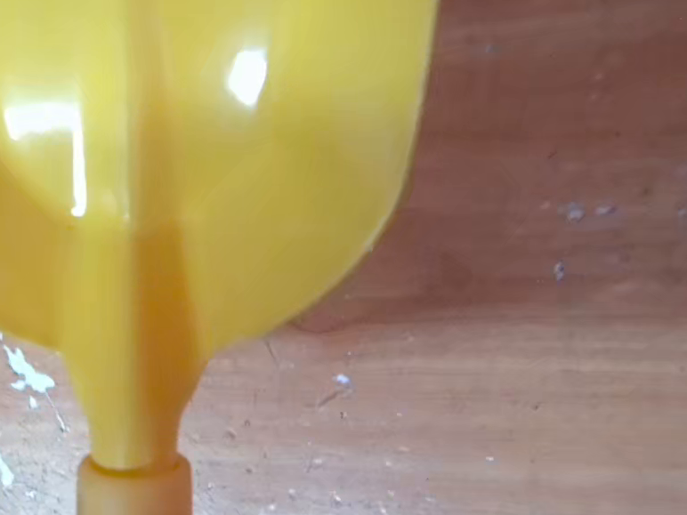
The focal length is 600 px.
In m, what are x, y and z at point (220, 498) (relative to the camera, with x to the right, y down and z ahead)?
(-0.038, 0.071, 0.184)

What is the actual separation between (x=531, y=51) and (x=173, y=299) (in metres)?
0.14

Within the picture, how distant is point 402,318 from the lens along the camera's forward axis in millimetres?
188

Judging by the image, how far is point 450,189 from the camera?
0.19 meters

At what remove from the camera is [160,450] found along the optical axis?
8.0 centimetres

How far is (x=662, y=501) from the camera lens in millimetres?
192

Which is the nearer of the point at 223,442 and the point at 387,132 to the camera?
the point at 387,132

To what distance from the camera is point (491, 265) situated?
0.621 feet

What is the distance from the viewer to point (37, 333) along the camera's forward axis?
77 millimetres

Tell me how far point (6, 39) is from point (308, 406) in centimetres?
13.7

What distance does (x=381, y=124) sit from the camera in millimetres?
85

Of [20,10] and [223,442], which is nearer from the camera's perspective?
[20,10]

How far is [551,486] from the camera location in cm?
19.0

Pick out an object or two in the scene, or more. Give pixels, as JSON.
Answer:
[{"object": "yellow shovel", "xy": [137, 93]}]

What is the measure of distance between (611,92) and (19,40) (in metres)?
0.16

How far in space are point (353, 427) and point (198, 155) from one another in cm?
12.2

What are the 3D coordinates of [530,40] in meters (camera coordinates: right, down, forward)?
(0.045, -0.052, 0.190)
